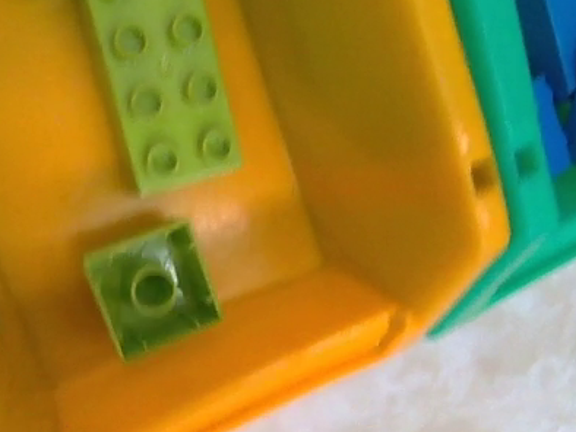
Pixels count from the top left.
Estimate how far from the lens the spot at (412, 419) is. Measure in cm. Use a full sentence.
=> The camera is separated from the spot at (412, 419) by 22.9 centimeters.
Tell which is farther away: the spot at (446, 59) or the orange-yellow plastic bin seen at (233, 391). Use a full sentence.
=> When the spot at (446, 59) and the orange-yellow plastic bin seen at (233, 391) are compared by camera distance, the farther is the orange-yellow plastic bin seen at (233, 391).
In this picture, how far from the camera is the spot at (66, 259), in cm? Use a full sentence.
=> Looking through the camera, the spot at (66, 259) is about 16.4 centimeters away.
